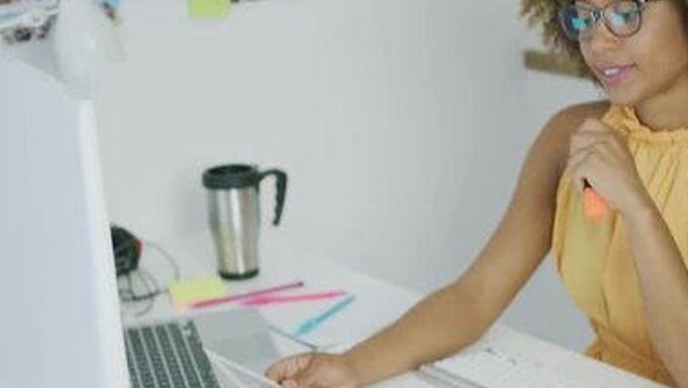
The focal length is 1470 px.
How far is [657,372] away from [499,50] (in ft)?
3.23

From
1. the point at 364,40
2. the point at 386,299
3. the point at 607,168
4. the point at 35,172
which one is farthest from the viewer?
the point at 364,40

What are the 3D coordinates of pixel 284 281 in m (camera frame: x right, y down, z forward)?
(-0.09, 0.13, 2.22)

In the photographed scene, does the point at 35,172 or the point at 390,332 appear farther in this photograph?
the point at 390,332

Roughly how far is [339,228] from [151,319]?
2.08 feet

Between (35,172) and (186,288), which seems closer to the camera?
(35,172)

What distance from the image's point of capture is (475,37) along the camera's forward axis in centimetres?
274

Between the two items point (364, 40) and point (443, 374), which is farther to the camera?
point (364, 40)

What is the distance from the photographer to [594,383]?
1.76 metres

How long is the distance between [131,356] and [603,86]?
2.33 ft

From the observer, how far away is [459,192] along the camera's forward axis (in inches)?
110

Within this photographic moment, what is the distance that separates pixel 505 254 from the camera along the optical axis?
203 centimetres

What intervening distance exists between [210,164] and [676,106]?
846mm

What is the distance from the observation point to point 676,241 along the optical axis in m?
1.89

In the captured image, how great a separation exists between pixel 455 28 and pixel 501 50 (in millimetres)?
119

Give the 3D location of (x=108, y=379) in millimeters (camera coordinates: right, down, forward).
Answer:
(-178, 140, 1107)

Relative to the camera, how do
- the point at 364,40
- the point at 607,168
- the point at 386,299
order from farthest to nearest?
1. the point at 364,40
2. the point at 386,299
3. the point at 607,168

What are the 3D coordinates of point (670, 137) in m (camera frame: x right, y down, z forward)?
(0.43, -0.07, 1.92)

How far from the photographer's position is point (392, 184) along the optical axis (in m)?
2.69

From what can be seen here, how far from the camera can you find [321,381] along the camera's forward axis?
1786 millimetres

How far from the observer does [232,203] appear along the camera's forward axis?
2.23m

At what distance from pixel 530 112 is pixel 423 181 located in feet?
0.91

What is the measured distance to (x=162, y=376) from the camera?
1.85 meters
